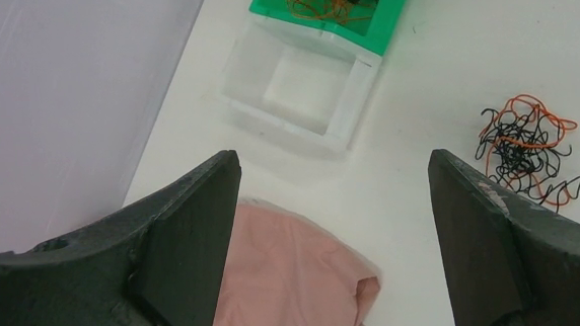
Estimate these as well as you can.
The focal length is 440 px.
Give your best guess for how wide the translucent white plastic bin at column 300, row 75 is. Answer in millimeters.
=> About 118 mm.
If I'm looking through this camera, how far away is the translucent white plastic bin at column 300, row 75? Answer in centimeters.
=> About 58.9 cm from the camera.
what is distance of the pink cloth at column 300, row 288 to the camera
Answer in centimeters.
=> Around 48.1 cm.
